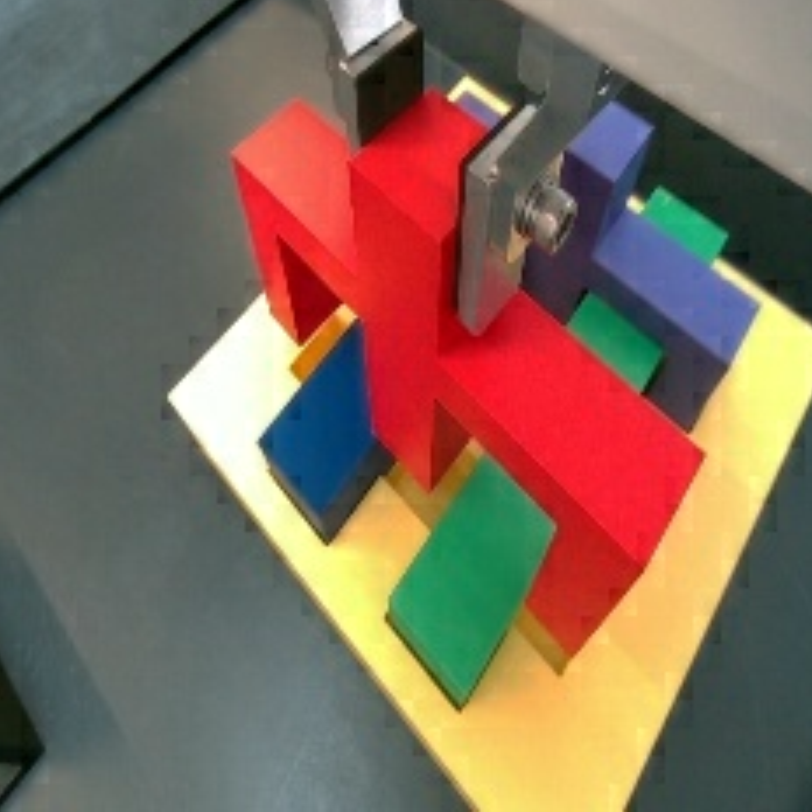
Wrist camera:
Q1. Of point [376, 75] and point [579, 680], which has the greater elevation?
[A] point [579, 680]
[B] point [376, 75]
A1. B

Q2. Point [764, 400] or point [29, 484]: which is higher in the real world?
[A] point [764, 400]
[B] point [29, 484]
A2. A

